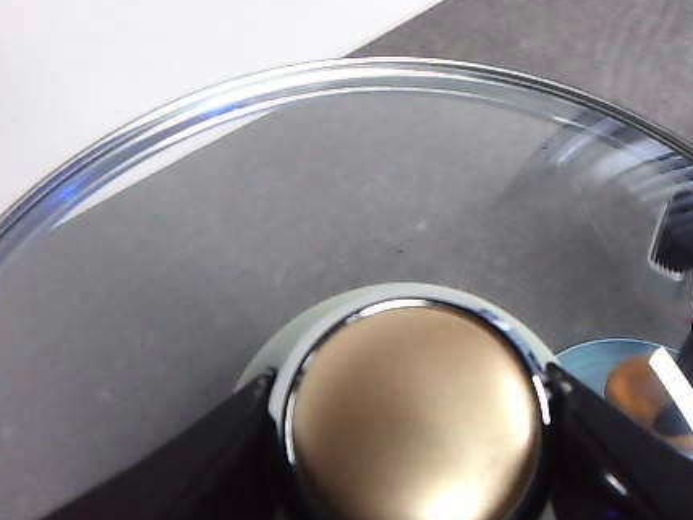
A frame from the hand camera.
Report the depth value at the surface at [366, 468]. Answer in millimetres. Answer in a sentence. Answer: The z-distance from the camera to the surface at [366, 468] is 100 millimetres.
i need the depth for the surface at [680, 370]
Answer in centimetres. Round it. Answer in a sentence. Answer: Looking through the camera, the surface at [680, 370] is about 25 centimetres away.
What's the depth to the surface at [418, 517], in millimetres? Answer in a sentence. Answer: The surface at [418, 517] appears at a camera distance of 98 millimetres.
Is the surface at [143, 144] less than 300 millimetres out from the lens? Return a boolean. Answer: True
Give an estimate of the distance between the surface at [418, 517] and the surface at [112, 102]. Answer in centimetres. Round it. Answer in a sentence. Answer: A straight line from the surface at [418, 517] to the surface at [112, 102] would be 75 centimetres long.
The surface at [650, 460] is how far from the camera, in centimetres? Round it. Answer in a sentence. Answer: From the viewpoint of this photo, the surface at [650, 460] is 9 centimetres away.
